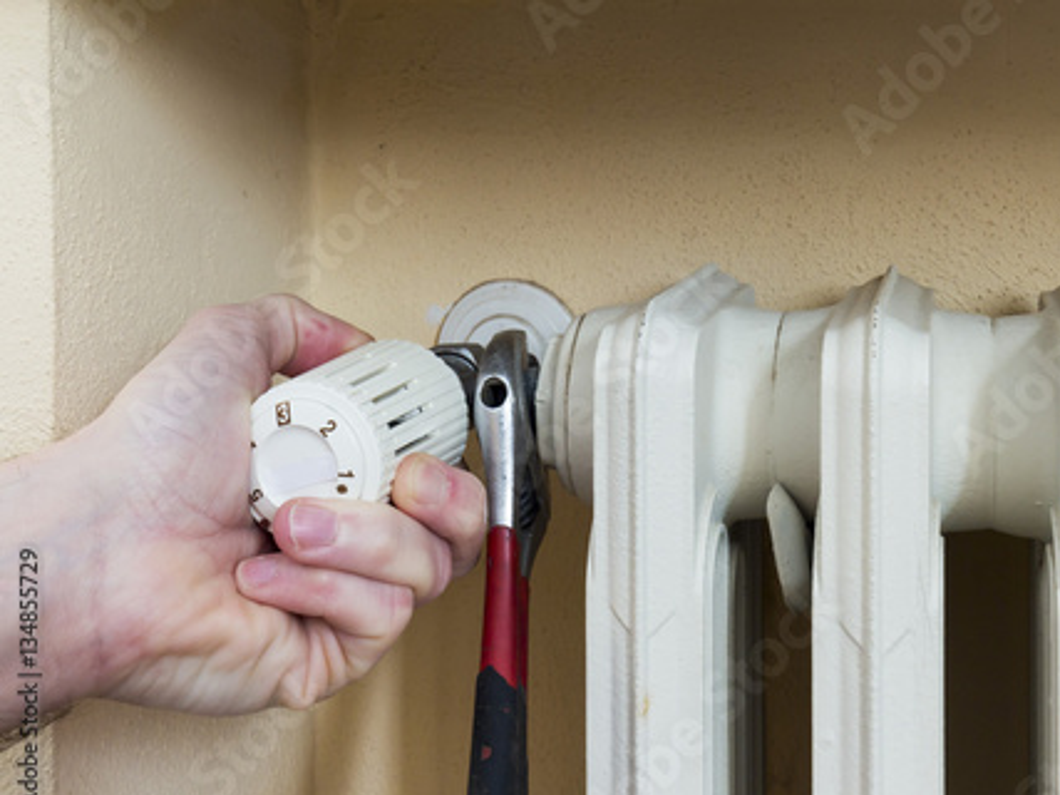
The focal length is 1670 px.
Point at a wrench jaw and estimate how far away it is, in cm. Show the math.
Location: (512, 443)
Edge pixels: (500, 334), (527, 575)
Size in pixels = √((527 - 500)² + (575 - 334)²) = 243 px
Actual size ≈ 8.2 cm
Depth = focal length · actual size / size in pixels = 1670 · 8.2 / 243 = 56.4 cm
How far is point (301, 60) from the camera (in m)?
0.690
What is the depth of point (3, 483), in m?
0.509
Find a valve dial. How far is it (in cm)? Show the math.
Location: (353, 426)
Edge pixels: (251, 470), (458, 381)
Size in pixels = √((458 - 251)² + (470 - 381)²) = 225 px
Actual size ≈ 7.1 cm
Depth = focal length · actual size / size in pixels = 1670 · 7.1 / 225 = 52.7 cm
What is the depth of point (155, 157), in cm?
57.7
